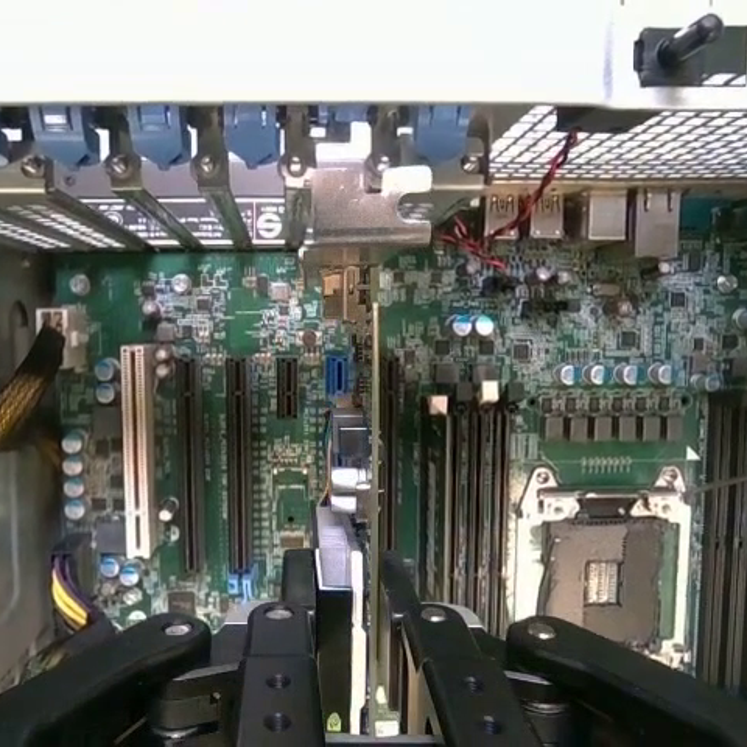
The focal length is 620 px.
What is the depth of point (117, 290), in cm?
25.1
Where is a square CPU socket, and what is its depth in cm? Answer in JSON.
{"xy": [601, 567], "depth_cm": 26.2}
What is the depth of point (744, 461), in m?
0.26
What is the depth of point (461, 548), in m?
0.26
